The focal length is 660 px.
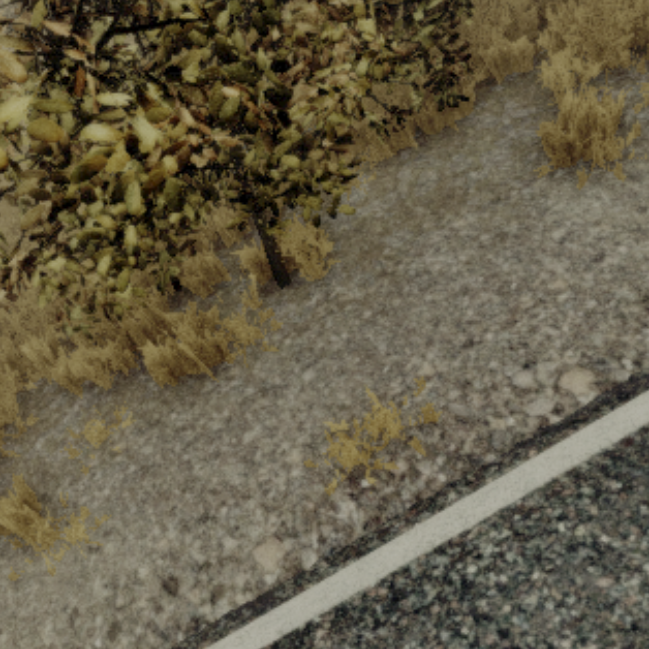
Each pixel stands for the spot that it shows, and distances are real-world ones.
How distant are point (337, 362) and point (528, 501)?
1685 millimetres

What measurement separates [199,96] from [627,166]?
12.9 feet

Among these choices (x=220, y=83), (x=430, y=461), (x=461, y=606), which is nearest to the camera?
(x=220, y=83)

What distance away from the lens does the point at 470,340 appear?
437 centimetres

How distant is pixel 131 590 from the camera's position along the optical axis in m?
3.75

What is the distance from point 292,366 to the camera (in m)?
4.68

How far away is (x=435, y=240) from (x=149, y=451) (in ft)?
8.54

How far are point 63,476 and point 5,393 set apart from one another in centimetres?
95

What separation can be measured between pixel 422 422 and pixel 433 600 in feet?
3.93

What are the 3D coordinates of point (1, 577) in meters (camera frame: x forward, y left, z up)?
(4.10, 2.21, -1.73)

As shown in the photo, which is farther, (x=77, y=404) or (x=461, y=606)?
(x=77, y=404)

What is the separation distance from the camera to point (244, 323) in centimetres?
498

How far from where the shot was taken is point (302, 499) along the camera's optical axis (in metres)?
3.85

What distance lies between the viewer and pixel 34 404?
531 cm

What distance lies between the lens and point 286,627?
3158 millimetres

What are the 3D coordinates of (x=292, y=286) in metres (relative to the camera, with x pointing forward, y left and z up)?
(5.32, 0.28, 0.27)

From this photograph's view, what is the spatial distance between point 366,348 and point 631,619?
2340 millimetres

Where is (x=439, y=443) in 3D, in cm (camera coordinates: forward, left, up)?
(386, -64, -71)

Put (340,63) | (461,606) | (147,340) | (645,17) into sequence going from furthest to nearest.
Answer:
(645,17) → (147,340) → (340,63) → (461,606)

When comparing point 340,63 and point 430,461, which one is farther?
point 430,461

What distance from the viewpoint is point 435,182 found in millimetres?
5663

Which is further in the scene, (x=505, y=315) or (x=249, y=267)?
(x=249, y=267)

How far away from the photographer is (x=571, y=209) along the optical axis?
4942mm
